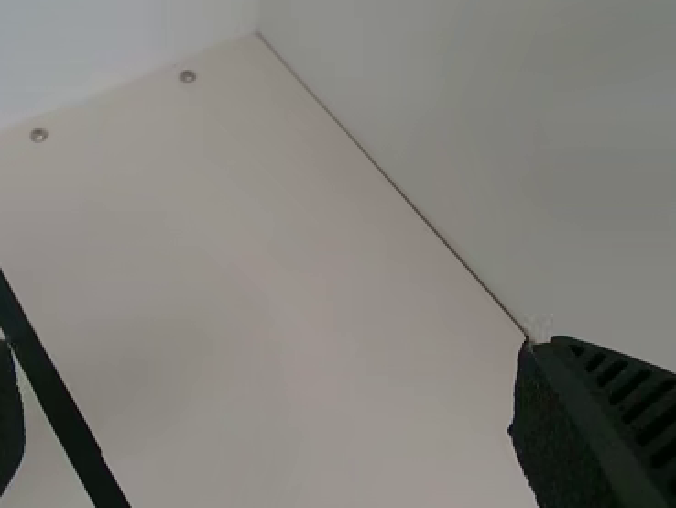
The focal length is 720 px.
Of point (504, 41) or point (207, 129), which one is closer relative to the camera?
point (504, 41)

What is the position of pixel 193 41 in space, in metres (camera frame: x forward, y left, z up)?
(0.659, 0.130, 0.190)

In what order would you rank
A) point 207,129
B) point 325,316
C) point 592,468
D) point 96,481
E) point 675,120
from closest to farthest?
point 592,468 → point 675,120 → point 96,481 → point 325,316 → point 207,129

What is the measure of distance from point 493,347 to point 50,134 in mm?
398

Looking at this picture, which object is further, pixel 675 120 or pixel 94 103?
pixel 94 103

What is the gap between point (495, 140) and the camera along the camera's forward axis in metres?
0.491

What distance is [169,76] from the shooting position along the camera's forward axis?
65.2 centimetres

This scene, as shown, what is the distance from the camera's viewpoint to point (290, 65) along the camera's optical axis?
673 mm

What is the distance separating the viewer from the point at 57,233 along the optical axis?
1.796ft

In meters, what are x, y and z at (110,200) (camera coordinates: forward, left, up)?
(0.570, 0.180, 0.042)

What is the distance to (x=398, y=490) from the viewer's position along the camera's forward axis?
0.464m

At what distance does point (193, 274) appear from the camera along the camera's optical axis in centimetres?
54.1

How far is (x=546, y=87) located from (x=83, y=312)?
34.5 cm

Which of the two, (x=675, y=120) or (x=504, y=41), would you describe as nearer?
(x=675, y=120)

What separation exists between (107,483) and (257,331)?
0.481ft

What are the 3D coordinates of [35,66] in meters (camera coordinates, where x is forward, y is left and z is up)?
(0.577, 0.241, 0.148)

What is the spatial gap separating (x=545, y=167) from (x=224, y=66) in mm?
331

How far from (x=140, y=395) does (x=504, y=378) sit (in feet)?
0.847

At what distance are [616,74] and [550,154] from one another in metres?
0.074

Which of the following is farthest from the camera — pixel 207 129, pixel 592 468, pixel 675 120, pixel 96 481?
pixel 207 129

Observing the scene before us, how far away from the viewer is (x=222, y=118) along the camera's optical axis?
2.073ft

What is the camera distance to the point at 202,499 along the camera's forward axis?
446 mm

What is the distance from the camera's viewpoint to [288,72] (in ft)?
2.206
